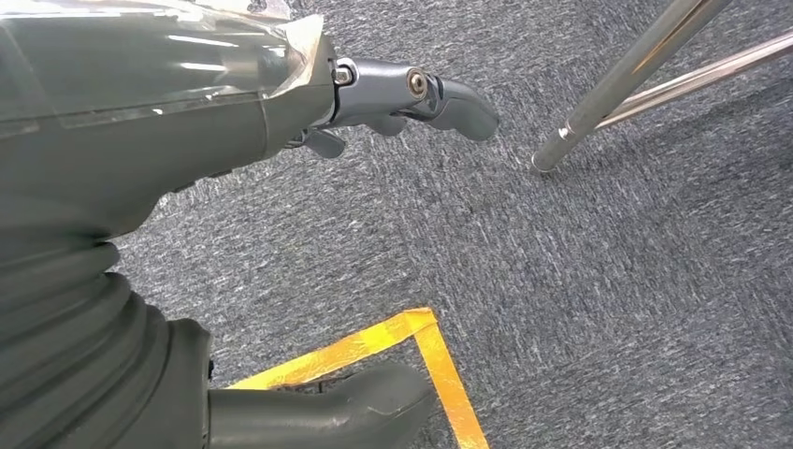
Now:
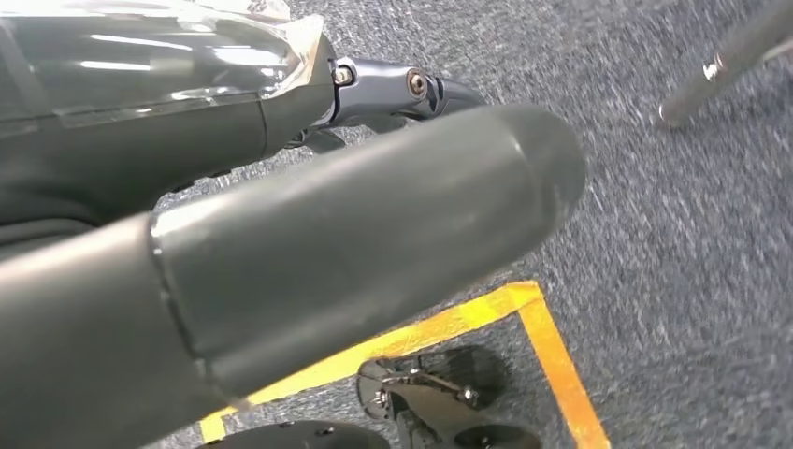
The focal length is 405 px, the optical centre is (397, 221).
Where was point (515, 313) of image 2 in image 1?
[411, 338]
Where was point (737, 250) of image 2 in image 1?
[591, 278]
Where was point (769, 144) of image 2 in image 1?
[613, 191]
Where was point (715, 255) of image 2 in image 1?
[576, 283]
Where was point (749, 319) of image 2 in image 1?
[600, 336]
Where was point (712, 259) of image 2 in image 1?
[573, 286]
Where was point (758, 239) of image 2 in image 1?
[606, 270]
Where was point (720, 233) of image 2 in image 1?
[579, 264]
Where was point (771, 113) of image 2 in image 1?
[614, 166]
